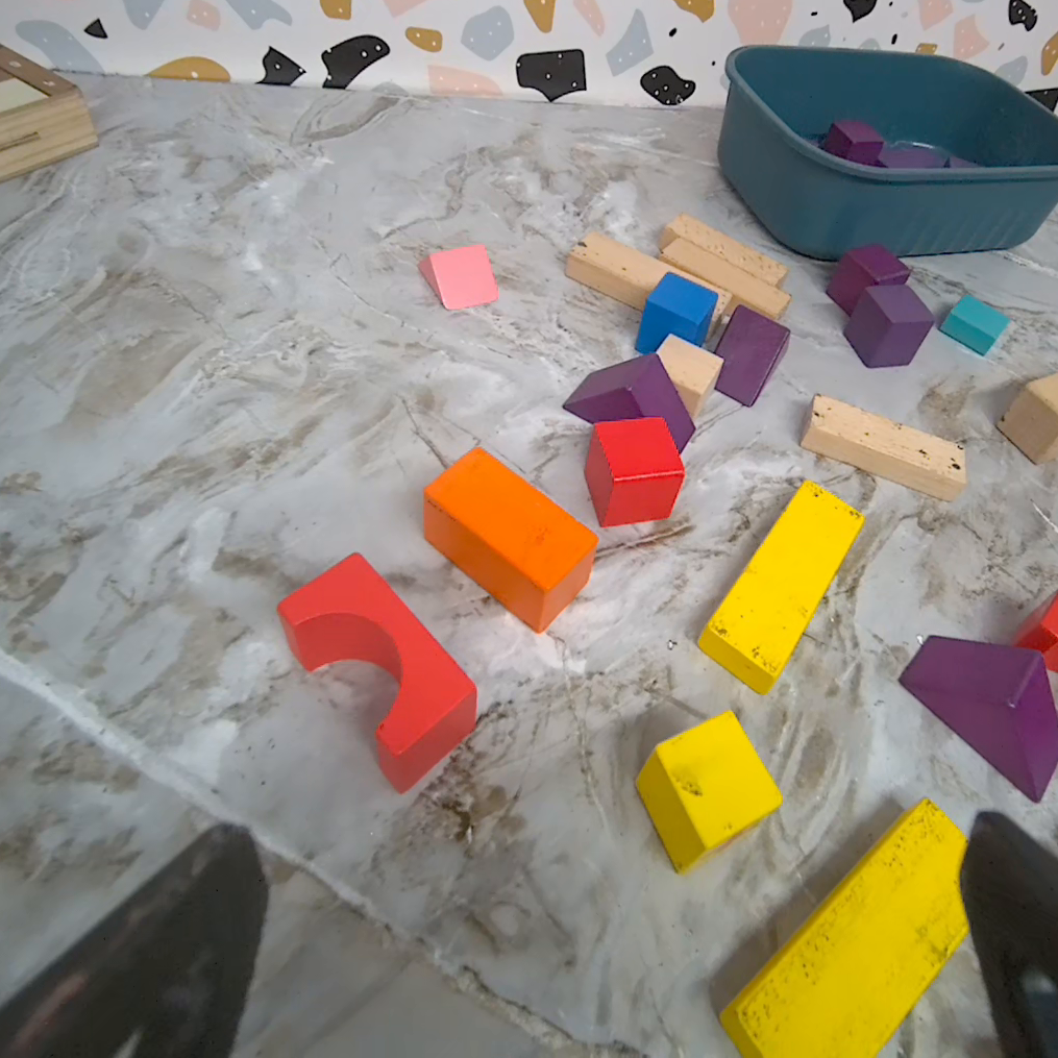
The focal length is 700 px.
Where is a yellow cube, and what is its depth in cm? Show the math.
Position in the image: (711, 794)
Opposite edges: (652, 820), (758, 757)
Size in the image = sqrt((758 - 652)^2 + (820 - 757)^2) = 123 px
Physical size: about 3.5 cm
Depth = focal length * physical size / size in the image = 700 * 3.5 / 123 = 19.9 cm
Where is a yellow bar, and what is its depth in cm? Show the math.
Position in the image: (760, 621)
Opposite edges: (749, 563), (817, 608)
Size in the image = sqrt((817 - 749)^2 + (608 - 563)^2) = 82 px
Physical size: about 2.8 cm
Depth = focal length * physical size / size in the image = 700 * 2.8 / 82 = 23.9 cm
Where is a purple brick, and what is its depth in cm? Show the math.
Position in the image: (982, 686)
Opposite edges: (965, 739), (1040, 654)
Size in the image = sqrt((1040 - 965)^2 + (739 - 654)^2) = 113 px
Physical size: about 3.7 cm
Depth = focal length * physical size / size in the image = 700 * 3.7 / 113 = 22.9 cm
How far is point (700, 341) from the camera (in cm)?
35.7
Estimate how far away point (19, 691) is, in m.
0.201
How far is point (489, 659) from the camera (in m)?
0.234
